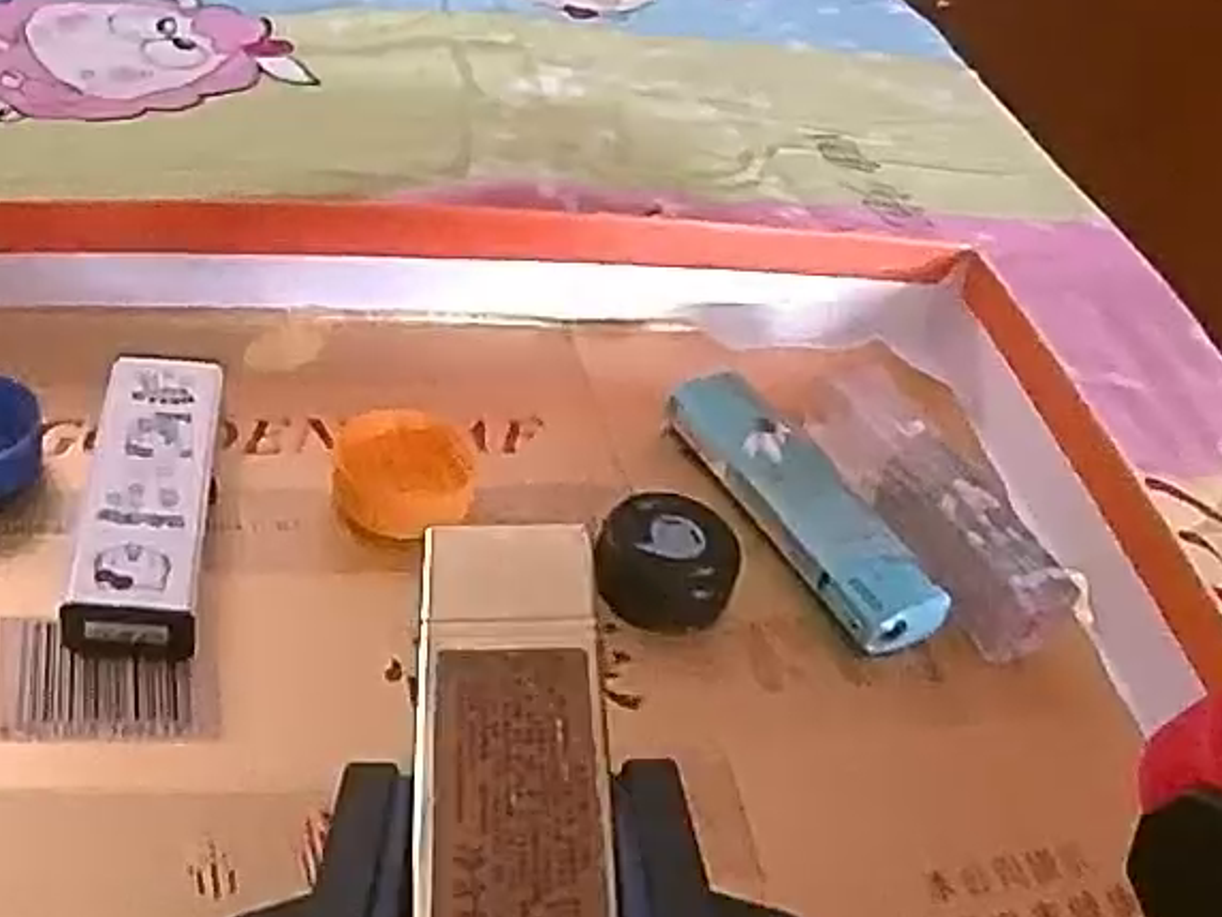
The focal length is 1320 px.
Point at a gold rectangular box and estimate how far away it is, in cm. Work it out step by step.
Position in the image: (511, 809)
Endpoints: (416, 823), (610, 820)
Apparent span = √((610 − 416)² + (823 − 820)²) = 194 px
Real span ≈ 1.7 cm
Depth = focal length × real span ÷ apparent span = 1320 × 1.7 ÷ 194 = 11.6 cm
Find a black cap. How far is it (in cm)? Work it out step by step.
Position in the image: (665, 563)
Endpoints: (667, 492), (667, 633)
Apparent span = 633 − 492 = 141 px
Real span ≈ 3.0 cm
Depth = focal length × real span ÷ apparent span = 1320 × 3.0 ÷ 141 = 28.1 cm
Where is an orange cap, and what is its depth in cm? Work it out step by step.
Position in the image: (409, 471)
Endpoints: (332, 478), (477, 478)
Apparent span = 477 − 332 = 145 px
Real span ≈ 3.0 cm
Depth = focal length × real span ÷ apparent span = 1320 × 3.0 ÷ 145 = 27.3 cm
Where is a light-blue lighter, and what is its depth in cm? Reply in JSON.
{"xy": [810, 514], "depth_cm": 28.0}
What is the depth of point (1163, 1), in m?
0.716
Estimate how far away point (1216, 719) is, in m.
0.147
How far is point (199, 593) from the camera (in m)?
0.246
